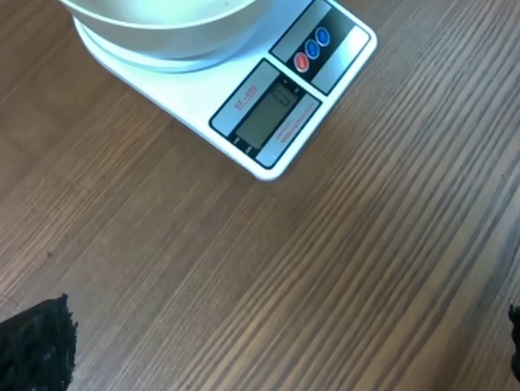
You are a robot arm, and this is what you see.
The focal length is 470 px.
Q1. right of the claw: the display at (x=254, y=130)?
A1. no

Q2. From the tips of the fingers, how far is it to the white scale at (x=252, y=95)? Answer in a sentence.
A2. The distance separating the white scale at (x=252, y=95) from the fingertips is 26.0 cm.

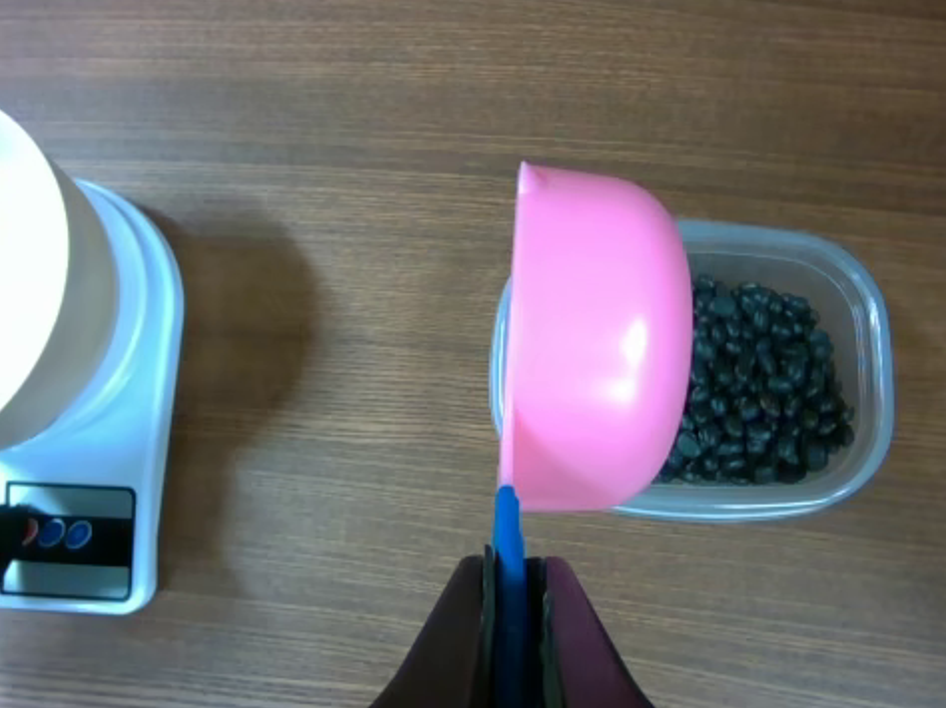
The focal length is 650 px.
Q3. right of the claw: the pink scoop at (x=599, y=280)?
A3. yes

Q4. From the tips of the fingers, how far is it to the scale at (x=80, y=471)? Answer in a sentence.
A4. The distance separating the scale at (x=80, y=471) from the fingertips is 31.0 cm.

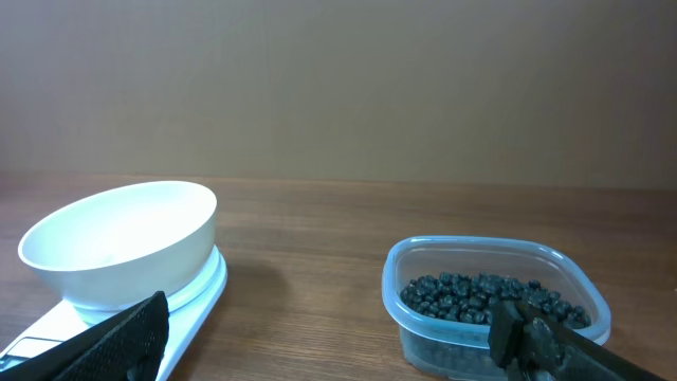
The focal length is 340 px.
Q5. right of the claw: the scale at (x=69, y=319)?
A5. no

Q6. From the tips of the fingers, how far is it to the white bowl at (x=121, y=247)? Answer in a sentence.
A6. The distance separating the white bowl at (x=121, y=247) from the fingertips is 38.3 cm.

